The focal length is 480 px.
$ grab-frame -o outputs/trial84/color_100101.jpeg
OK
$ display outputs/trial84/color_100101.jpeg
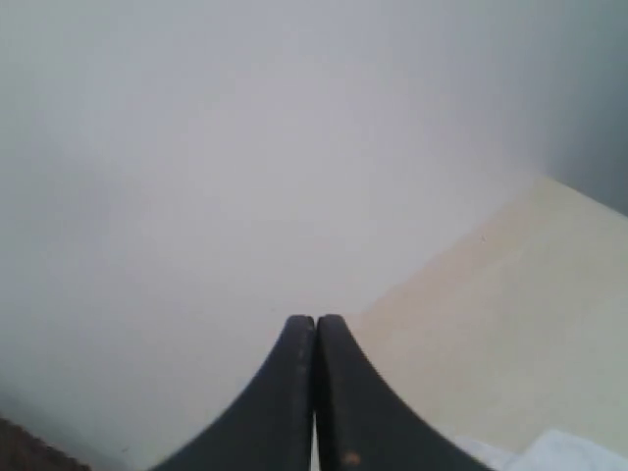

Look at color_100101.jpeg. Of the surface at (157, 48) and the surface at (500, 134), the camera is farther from the surface at (500, 134).
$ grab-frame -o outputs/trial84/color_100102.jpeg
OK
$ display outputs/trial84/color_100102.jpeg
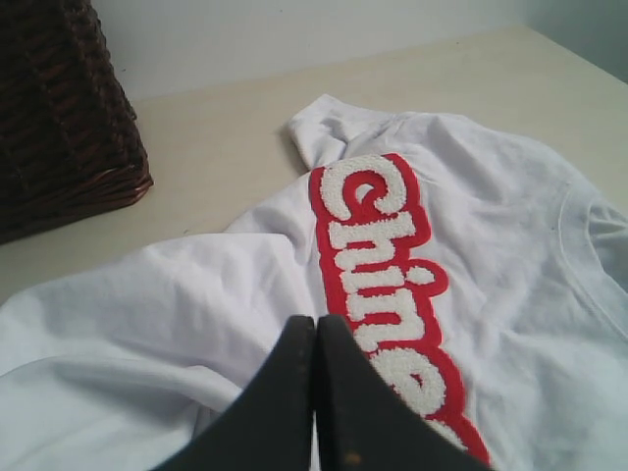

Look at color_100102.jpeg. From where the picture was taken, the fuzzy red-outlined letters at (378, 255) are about 14.4 inches away.
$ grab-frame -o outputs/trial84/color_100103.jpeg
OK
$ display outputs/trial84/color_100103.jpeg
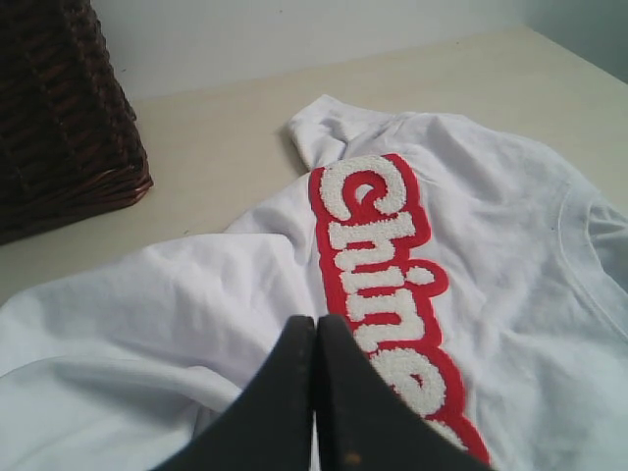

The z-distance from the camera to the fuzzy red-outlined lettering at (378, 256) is 14.4 inches.
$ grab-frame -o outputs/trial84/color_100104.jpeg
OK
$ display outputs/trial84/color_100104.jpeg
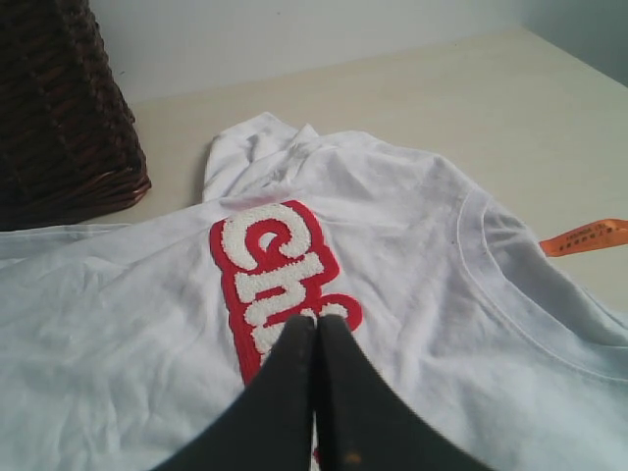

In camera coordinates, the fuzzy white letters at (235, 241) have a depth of 15.2 inches.
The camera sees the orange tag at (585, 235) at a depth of 14.1 inches.
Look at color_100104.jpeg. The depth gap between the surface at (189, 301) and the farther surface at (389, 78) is 10.5 inches.
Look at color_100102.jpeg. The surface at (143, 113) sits 24.0 inches from the camera.
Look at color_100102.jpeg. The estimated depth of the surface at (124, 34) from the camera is 23.2 inches.
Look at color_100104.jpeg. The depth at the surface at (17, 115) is 14.6 inches.
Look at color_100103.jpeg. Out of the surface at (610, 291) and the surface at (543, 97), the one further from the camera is the surface at (543, 97).
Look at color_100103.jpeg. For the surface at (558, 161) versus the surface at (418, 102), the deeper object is the surface at (418, 102).
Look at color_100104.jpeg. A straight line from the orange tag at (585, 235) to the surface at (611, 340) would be 3.7 inches long.
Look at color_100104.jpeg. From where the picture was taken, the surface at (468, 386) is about 10.8 inches away.
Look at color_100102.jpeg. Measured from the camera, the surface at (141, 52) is 23.9 inches away.
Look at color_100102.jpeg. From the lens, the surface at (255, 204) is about 17.6 inches away.
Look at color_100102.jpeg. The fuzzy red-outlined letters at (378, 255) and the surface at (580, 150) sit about 9.3 inches from each other.
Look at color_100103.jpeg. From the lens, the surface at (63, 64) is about 14.6 inches away.
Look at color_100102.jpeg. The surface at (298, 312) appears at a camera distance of 12.7 inches.
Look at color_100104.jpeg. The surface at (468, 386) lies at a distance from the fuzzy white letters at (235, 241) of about 7.9 inches.
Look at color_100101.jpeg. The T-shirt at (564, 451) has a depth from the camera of 14.8 inches.
